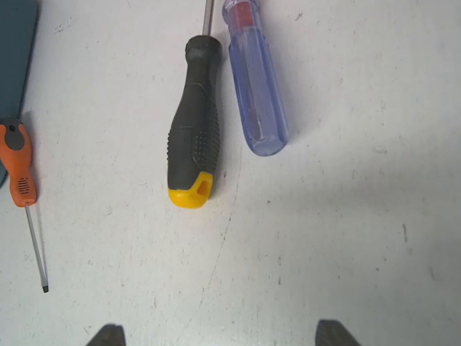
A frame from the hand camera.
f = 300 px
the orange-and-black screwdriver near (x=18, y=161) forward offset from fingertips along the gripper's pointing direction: 173 mm
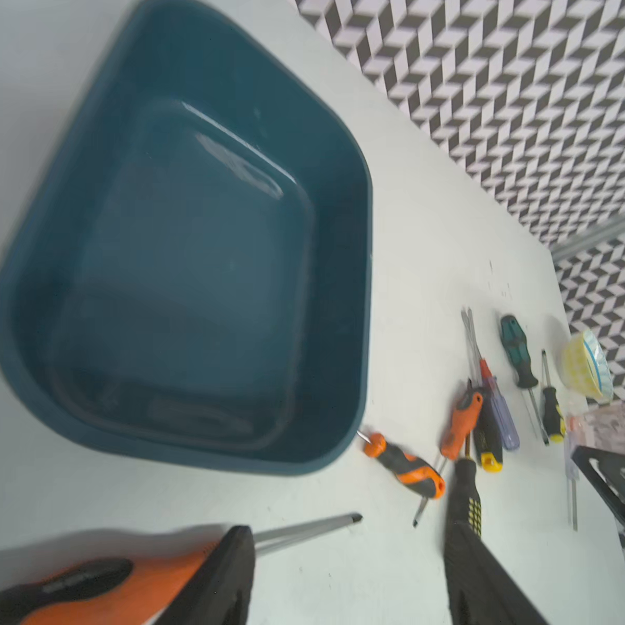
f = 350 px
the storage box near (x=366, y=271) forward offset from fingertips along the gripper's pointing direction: 169 mm
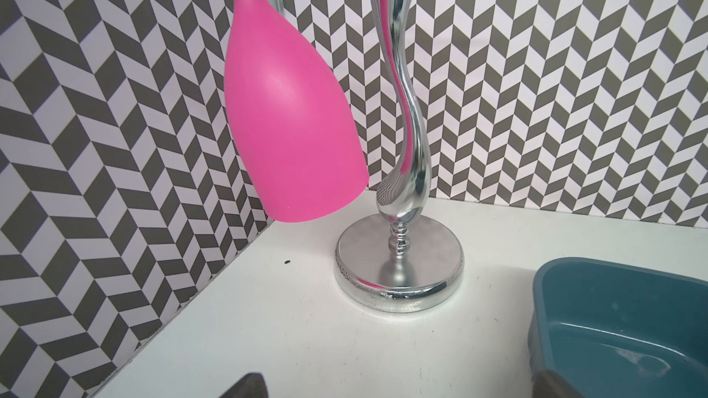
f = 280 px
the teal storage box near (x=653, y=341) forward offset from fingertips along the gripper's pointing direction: 104 mm
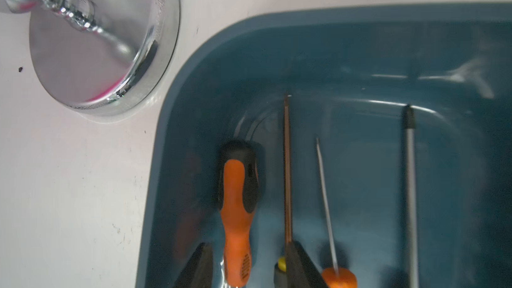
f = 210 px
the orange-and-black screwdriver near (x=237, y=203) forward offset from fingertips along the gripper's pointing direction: 29 mm
